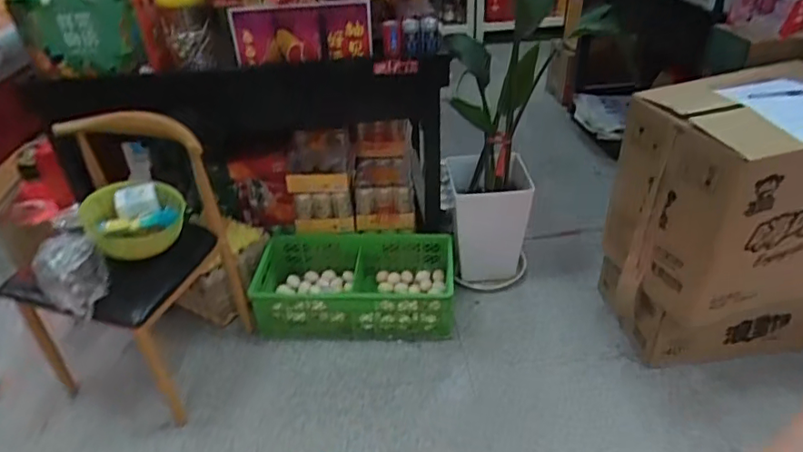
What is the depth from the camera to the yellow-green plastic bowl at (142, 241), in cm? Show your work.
Edge pixels: (78, 214), (184, 214)
Real size across the line of sight ≈ 28.1 cm
Size in the image = 184 − 78 = 106 px
Focal length ≈ 550 px
Depth = focal length × real size / size in the image = 550 × 28.1 / 106 = 145.8 cm
